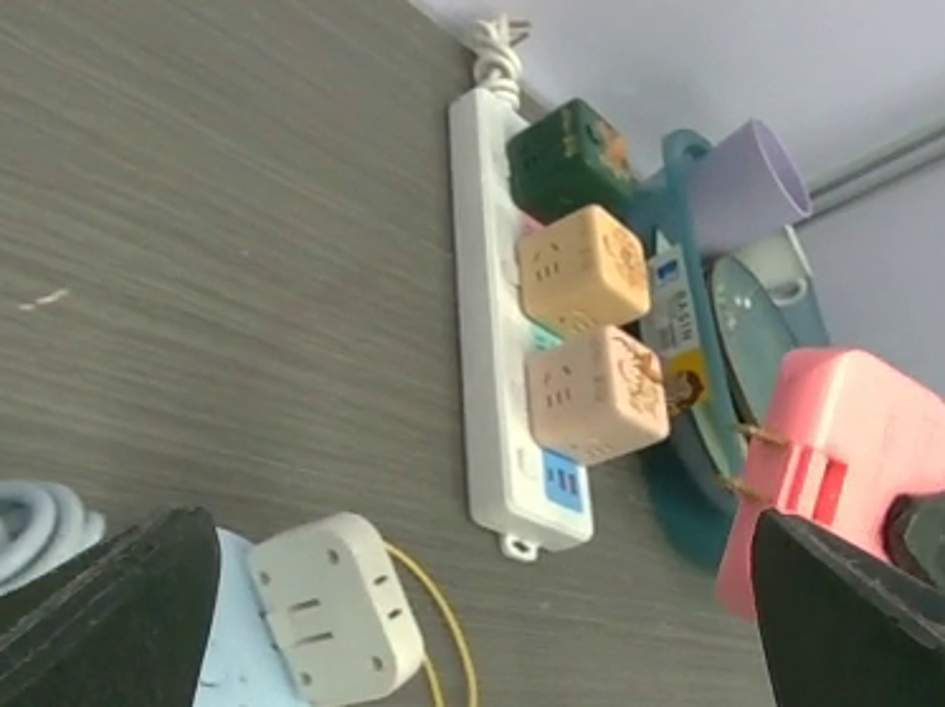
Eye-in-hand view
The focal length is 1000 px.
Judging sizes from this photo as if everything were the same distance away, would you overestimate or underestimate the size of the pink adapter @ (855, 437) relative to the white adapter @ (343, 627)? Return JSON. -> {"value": "overestimate"}
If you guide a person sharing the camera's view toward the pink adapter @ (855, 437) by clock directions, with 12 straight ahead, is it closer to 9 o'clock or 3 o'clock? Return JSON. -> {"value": "3 o'clock"}
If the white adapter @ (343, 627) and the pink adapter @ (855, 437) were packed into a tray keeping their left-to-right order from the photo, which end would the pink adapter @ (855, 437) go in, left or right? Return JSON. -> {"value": "right"}
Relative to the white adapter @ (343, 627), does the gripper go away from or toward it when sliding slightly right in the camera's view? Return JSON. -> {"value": "away from"}
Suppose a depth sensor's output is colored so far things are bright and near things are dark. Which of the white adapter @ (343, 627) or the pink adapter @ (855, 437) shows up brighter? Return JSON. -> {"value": "the white adapter"}
